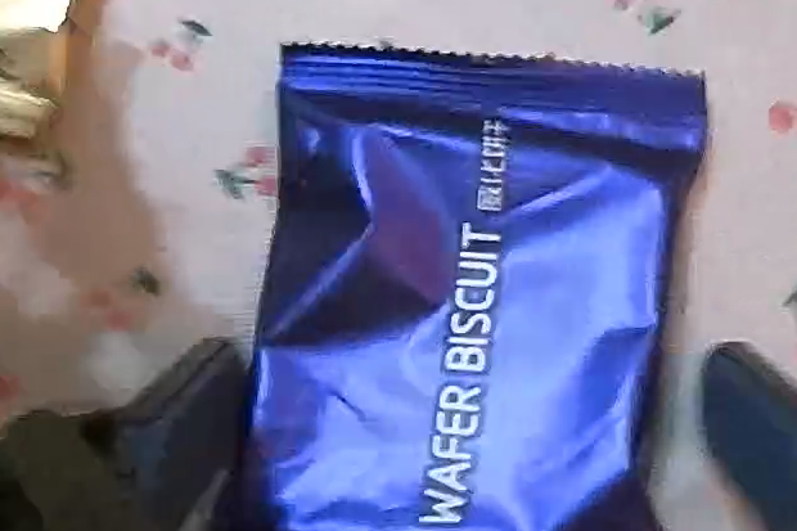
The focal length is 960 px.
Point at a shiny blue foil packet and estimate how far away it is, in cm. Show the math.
Position in the image: (463, 297)
Opposite edges: (256, 332), (658, 353)
Span in pixels = √((658 − 256)² + (353 − 332)²) = 403 px
Real span ≈ 6.0 cm
Distance = focal length × real span / span in pixels = 960 × 6.0 / 403 = 14.3 cm
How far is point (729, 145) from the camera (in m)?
0.17
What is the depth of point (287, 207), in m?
0.16
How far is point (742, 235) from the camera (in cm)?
16.8
